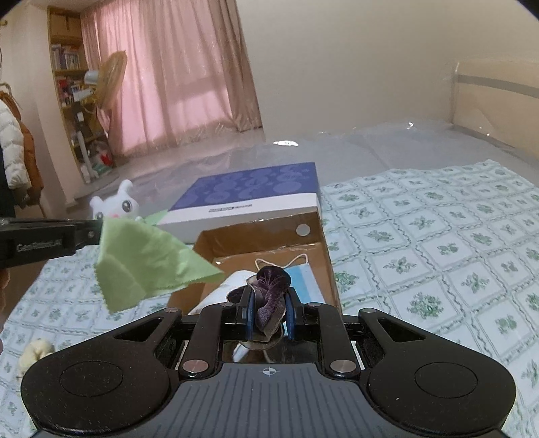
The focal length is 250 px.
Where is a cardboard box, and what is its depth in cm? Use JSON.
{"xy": [272, 192], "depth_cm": 54.4}
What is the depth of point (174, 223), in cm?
52.8
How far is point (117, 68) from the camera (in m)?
1.190
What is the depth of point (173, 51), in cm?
155.5
